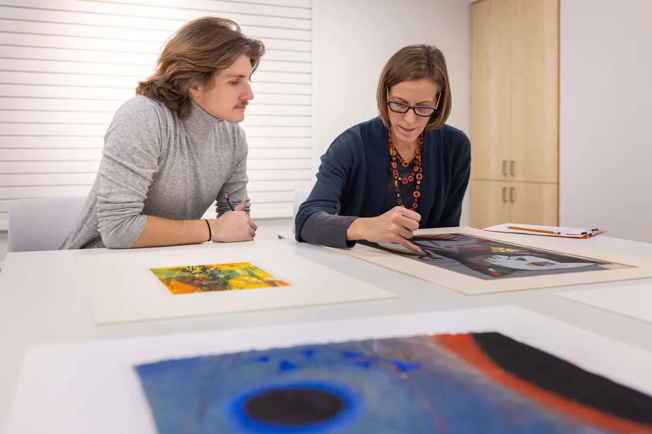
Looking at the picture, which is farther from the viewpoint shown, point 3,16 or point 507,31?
point 507,31

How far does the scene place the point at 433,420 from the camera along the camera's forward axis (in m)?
0.43

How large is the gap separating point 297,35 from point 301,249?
267 cm

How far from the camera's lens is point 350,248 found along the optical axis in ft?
4.23

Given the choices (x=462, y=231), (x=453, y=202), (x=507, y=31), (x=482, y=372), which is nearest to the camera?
(x=482, y=372)

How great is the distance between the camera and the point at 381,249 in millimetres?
1261

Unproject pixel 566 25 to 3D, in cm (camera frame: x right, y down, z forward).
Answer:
(137, -109, 323)

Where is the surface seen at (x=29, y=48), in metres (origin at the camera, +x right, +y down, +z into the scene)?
(-1.62, -0.92, 3.10)

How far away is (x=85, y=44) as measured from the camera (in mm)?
3203

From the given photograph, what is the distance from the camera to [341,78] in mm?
3799

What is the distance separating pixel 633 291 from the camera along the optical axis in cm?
85

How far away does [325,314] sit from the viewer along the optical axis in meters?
0.73

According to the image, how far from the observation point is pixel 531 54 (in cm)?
350

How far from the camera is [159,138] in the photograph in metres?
1.57

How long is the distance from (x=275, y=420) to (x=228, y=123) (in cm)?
151

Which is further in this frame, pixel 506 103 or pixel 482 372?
pixel 506 103

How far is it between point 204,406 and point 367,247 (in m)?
0.88

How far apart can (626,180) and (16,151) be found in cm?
326

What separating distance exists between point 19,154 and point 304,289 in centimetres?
284

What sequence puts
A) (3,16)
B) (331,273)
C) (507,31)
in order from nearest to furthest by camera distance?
(331,273) < (3,16) < (507,31)

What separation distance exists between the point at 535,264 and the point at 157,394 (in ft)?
2.59

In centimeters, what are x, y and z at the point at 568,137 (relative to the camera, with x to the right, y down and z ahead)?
(139, -46, 326)
